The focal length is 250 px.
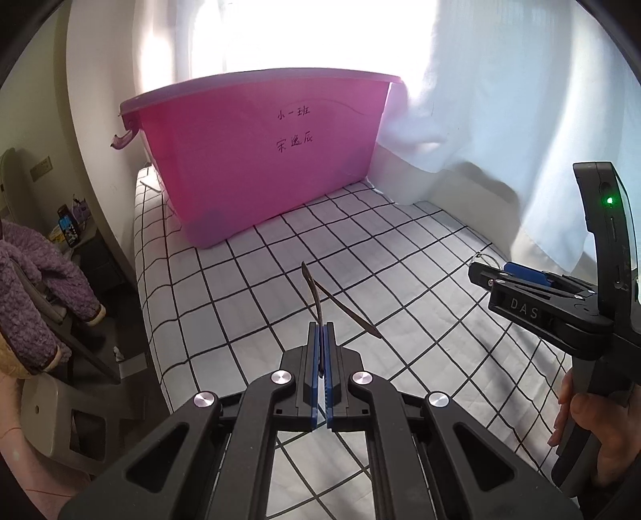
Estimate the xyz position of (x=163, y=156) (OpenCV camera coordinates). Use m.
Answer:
(-0.134, -0.095, 0.163)

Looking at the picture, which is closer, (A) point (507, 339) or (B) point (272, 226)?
(A) point (507, 339)

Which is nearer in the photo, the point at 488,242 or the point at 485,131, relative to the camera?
the point at 485,131

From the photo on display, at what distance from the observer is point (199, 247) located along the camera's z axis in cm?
26.1

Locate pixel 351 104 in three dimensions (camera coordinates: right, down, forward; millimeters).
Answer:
(39, -198, 248)

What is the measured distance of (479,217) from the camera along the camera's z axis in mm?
307

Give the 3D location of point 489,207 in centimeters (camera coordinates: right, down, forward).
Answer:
(24.8, -8.9, 28.9)

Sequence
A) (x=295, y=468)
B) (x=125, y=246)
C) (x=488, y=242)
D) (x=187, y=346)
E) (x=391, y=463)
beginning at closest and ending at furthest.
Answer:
(x=391, y=463) < (x=295, y=468) < (x=187, y=346) < (x=488, y=242) < (x=125, y=246)

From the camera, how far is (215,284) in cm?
23.2

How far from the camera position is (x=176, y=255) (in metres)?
0.257

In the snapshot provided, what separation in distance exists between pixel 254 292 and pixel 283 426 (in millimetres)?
172

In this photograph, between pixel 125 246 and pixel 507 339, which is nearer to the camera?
pixel 507 339

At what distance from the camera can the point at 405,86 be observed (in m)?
0.253

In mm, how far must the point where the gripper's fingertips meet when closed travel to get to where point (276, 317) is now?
91

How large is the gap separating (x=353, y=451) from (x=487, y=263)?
27.5cm

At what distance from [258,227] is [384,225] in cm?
16.0

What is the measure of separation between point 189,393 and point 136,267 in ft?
0.657

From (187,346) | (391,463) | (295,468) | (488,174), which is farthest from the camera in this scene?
(488,174)

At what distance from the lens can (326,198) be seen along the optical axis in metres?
0.344

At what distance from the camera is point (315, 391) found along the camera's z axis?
0.078 m

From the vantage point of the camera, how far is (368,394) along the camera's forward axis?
0.073 meters

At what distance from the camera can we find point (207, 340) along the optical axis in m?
0.190

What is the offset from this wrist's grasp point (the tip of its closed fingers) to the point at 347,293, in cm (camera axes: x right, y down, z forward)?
(2.7, -1.0, 10.3)

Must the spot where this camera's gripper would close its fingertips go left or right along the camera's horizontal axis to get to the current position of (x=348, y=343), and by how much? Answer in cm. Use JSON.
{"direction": "right", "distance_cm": 2.4}

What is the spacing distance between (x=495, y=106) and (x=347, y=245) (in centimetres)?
29.0

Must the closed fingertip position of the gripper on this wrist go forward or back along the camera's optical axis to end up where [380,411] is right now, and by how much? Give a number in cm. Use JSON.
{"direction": "back", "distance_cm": 6.8}

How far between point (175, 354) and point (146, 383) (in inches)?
38.15
